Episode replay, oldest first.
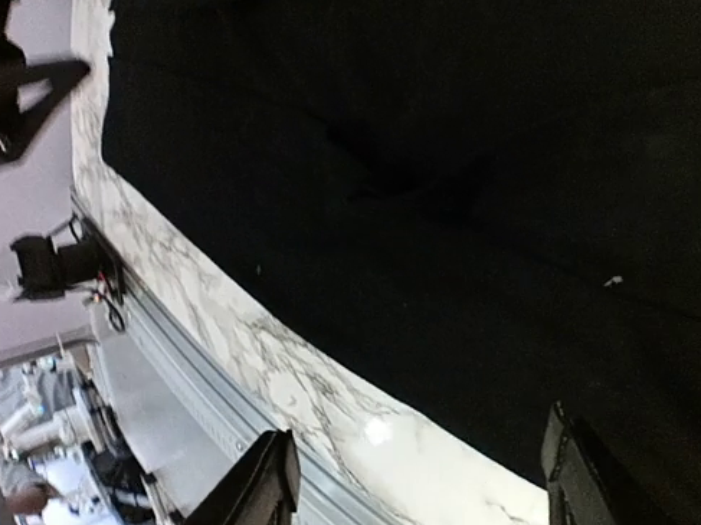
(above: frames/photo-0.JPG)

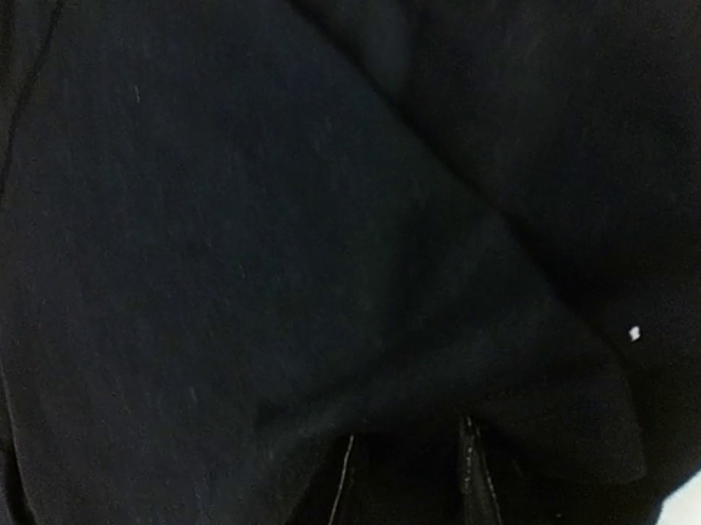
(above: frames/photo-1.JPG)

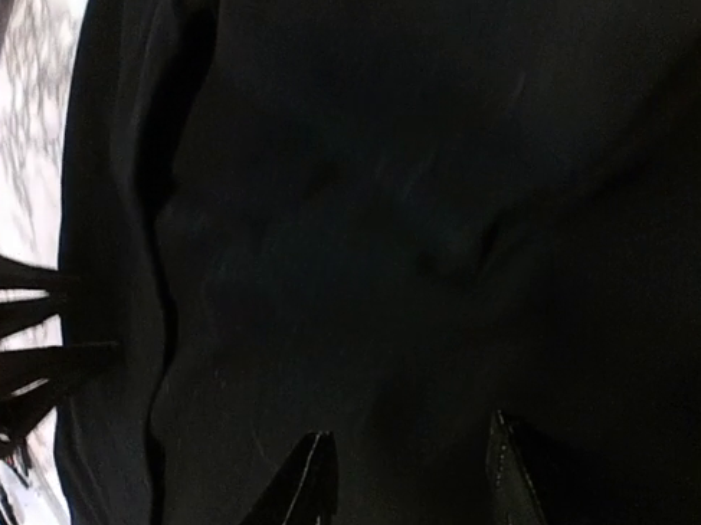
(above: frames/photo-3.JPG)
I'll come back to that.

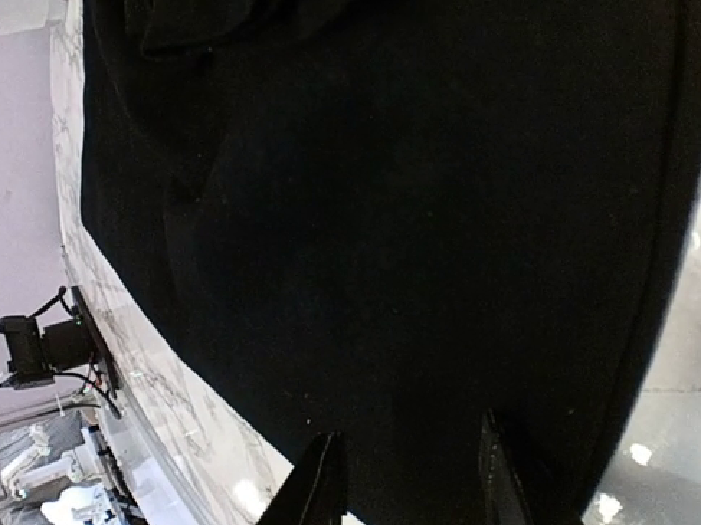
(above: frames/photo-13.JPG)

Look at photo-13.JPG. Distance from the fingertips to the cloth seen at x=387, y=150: 6.2 centimeters.
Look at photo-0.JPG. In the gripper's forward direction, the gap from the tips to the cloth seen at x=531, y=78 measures 9.9 centimeters.
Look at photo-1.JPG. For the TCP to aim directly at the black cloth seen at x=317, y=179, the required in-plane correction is 2.0 centimeters left and 4.4 centimeters up.
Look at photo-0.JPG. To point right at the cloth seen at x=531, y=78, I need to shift 4.2 centimeters right and 5.6 centimeters up.
